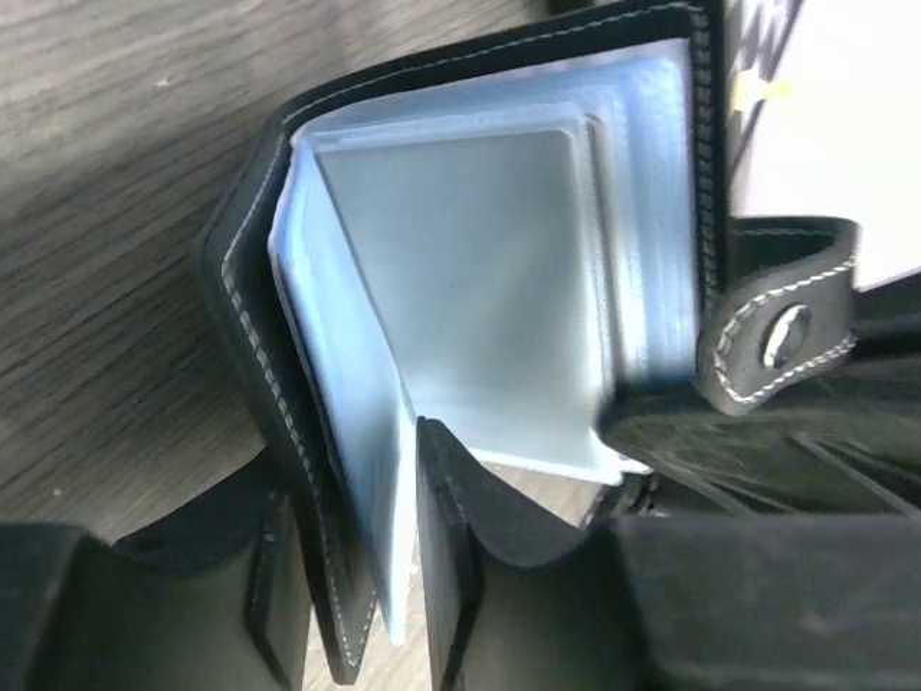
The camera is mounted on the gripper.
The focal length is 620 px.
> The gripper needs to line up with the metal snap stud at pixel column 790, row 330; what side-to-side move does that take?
Right by 61 mm
